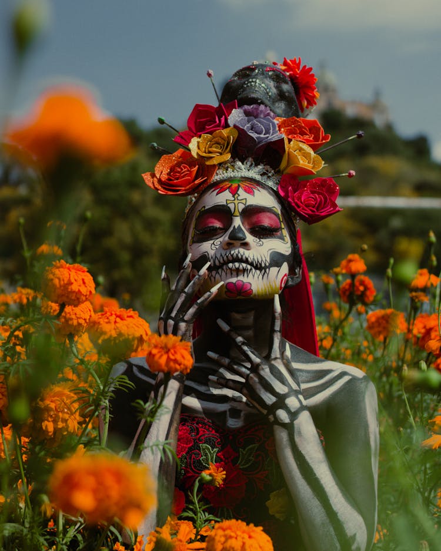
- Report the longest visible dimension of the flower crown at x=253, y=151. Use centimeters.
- 36.7 centimeters
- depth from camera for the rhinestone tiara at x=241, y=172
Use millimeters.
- 1735 millimeters
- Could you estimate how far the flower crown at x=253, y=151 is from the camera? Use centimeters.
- 173.0 centimeters
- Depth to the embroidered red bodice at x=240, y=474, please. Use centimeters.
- 157.1 centimeters
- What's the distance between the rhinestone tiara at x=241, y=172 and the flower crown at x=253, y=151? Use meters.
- 0.043 meters
